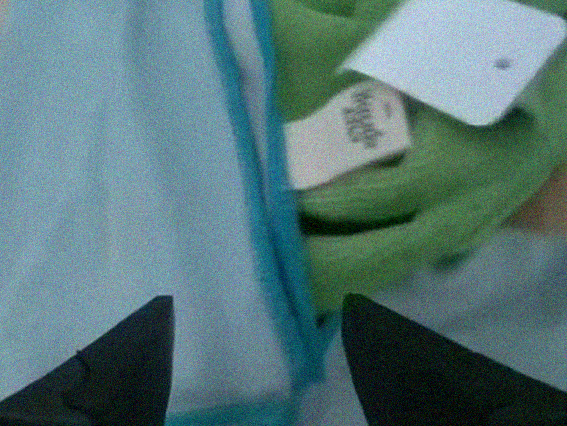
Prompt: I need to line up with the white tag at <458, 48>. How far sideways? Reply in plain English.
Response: Around 0.057 meters right.

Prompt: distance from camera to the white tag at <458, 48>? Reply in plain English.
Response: Depth: 0.129 meters.

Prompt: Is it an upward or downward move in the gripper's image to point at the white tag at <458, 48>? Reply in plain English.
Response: Up, in the image.

